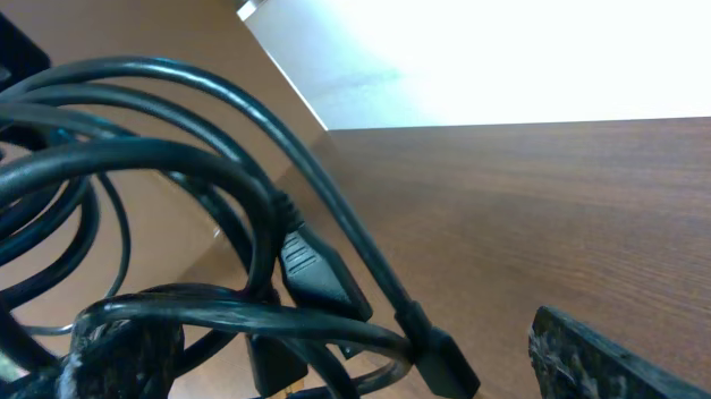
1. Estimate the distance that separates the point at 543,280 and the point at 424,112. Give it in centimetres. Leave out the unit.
44.1
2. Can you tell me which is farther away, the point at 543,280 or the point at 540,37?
point at 540,37
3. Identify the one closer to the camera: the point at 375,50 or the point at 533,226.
point at 533,226
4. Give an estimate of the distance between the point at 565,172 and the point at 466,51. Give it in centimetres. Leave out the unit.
23.4
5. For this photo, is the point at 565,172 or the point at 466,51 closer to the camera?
point at 565,172
